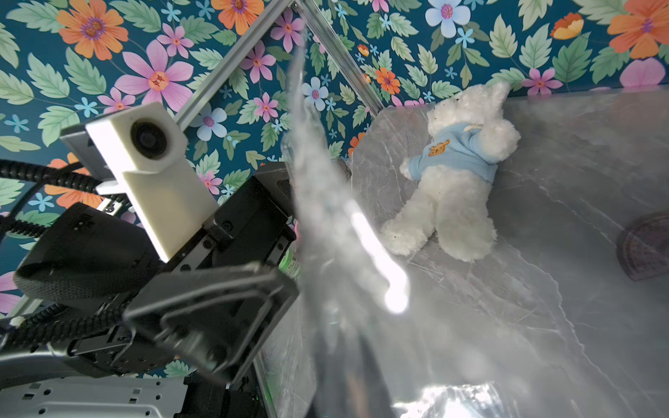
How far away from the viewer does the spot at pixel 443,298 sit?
~35.8 centimeters
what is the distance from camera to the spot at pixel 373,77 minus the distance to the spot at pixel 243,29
~11.9 centimeters
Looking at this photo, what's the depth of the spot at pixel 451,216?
~30.3 centimeters
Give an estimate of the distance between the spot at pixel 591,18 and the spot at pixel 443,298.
~41.8 centimeters
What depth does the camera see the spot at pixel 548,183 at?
~33.8 centimeters
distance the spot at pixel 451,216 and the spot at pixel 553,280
~13.8 centimeters
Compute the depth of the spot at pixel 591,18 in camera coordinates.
~30.9 centimeters
